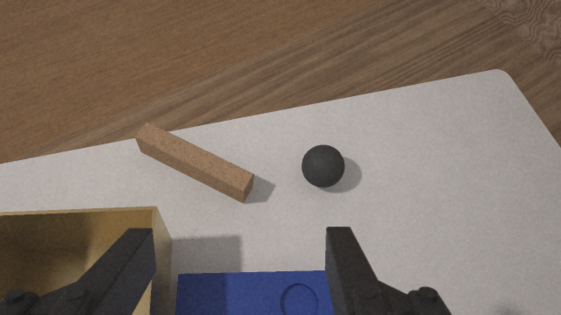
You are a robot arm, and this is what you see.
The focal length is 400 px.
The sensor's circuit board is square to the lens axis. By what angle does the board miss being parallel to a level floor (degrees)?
29

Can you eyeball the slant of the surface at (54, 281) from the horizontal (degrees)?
0

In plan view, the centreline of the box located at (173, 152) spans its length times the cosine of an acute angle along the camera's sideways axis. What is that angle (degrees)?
26

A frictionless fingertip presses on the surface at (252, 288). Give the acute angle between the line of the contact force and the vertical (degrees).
0

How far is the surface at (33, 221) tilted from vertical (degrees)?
0

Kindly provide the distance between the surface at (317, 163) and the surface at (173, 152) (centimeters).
13

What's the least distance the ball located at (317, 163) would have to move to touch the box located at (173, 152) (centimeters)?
5

